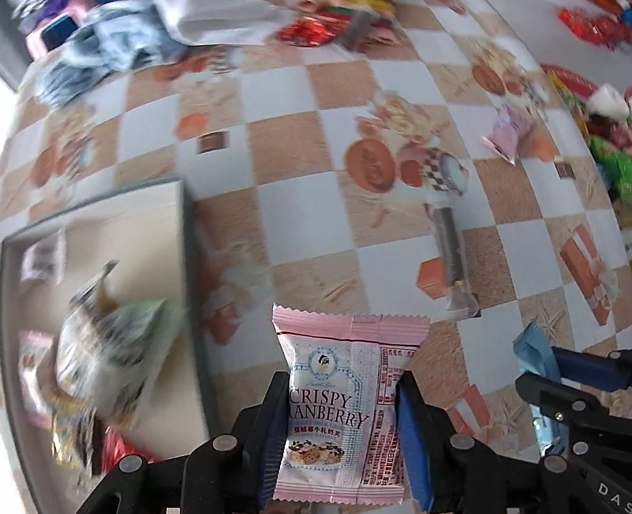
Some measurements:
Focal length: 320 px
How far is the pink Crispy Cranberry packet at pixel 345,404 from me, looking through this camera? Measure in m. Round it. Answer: I'd estimate 0.10 meters.
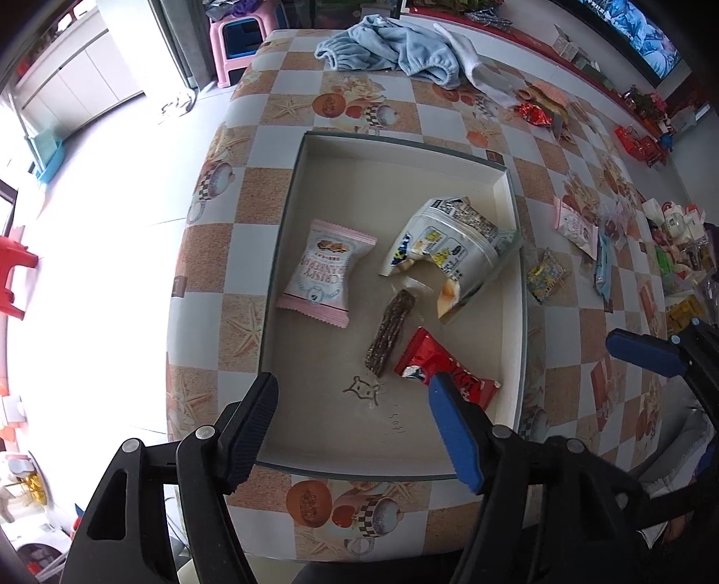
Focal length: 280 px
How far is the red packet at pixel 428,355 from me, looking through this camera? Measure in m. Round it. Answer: I'd estimate 0.21 meters.
